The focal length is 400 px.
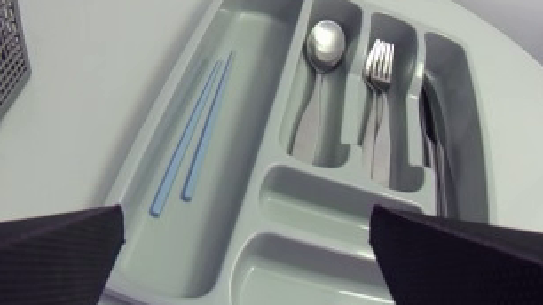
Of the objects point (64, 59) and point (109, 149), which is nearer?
point (109, 149)

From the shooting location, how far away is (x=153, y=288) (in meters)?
0.251

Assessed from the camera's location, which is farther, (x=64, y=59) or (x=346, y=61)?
(x=346, y=61)

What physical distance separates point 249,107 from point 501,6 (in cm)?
58.7

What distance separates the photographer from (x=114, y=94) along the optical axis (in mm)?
339

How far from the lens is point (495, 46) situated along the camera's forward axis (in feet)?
1.856

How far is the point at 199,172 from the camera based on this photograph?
0.312 metres

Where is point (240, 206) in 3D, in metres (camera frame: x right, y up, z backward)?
(-0.020, -0.036, -0.262)

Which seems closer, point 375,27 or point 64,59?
point 64,59

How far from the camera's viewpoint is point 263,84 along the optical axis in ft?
1.269

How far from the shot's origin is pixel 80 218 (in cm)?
7.8

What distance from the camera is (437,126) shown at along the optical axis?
1.314 feet

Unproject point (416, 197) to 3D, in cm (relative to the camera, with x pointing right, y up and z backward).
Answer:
(10.8, -3.5, -28.8)

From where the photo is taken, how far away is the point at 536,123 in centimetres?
47.0

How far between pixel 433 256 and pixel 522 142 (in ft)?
1.514

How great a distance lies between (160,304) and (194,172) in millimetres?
116

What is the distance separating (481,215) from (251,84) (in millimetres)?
243
